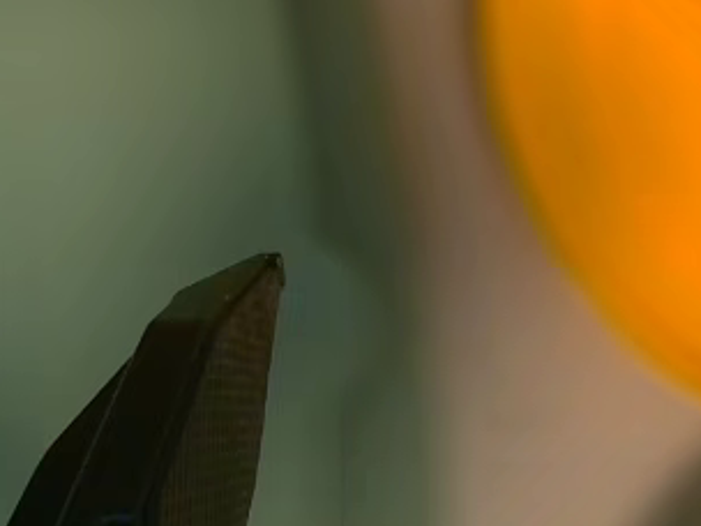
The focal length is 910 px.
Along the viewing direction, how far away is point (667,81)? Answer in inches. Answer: It's 8.8 in away.
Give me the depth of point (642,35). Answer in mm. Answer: It's about 223 mm away.
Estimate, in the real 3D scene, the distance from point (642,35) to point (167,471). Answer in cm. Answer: Approximately 18.2 cm.
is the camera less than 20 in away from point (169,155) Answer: yes
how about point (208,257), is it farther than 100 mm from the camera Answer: yes
